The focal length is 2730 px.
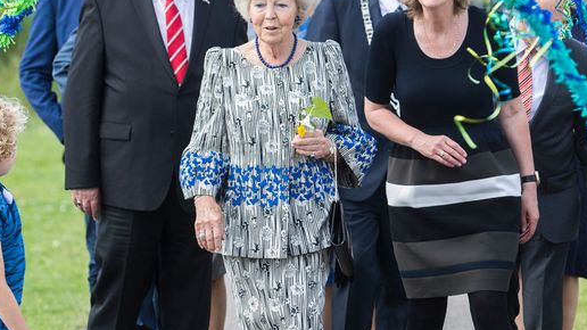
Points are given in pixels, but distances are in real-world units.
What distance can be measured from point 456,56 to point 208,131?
3.33 feet

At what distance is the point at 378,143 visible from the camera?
1301cm

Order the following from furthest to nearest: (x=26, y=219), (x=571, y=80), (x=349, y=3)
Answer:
(x=26, y=219) > (x=349, y=3) > (x=571, y=80)

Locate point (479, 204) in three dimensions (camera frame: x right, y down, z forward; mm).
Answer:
(720, 152, 10568)

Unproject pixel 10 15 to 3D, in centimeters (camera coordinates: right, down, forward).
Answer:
(-103, -54, 989)

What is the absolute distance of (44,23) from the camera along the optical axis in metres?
13.5

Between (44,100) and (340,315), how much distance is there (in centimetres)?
184

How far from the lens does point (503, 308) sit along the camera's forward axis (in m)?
10.6

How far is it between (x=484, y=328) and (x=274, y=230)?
2.95 feet

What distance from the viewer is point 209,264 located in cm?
1189

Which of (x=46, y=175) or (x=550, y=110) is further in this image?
(x=46, y=175)

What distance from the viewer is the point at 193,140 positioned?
10.8 m

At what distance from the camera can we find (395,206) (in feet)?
35.5

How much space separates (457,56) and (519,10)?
83.1 inches

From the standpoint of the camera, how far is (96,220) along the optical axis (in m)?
11.9

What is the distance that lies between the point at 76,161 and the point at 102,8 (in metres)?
0.66

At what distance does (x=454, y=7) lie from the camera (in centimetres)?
1081

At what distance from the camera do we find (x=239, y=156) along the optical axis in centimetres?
1069

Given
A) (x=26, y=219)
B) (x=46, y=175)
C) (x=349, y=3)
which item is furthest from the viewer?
(x=46, y=175)

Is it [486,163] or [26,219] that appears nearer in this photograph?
[486,163]

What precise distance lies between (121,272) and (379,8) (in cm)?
200

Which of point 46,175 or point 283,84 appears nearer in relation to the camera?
point 283,84

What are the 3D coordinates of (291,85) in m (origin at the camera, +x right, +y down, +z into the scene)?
(-0.01, -0.31, 10.71)
